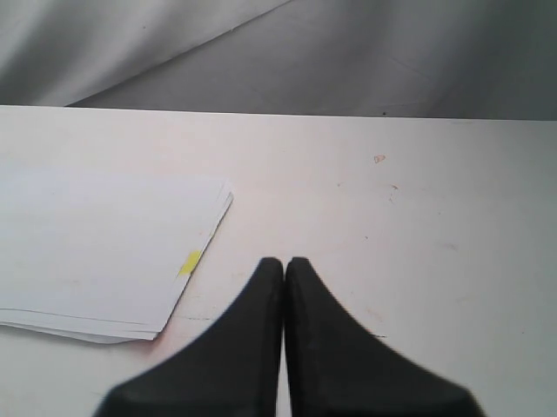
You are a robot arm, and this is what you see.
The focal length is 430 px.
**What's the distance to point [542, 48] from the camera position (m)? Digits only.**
0.804

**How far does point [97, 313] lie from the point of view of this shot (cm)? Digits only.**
33.8

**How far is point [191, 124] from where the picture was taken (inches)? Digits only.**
25.3

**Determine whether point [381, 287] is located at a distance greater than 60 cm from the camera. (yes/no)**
No.

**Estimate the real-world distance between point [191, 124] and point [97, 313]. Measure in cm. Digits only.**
36.3

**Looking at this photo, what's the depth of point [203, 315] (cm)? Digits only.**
33.7

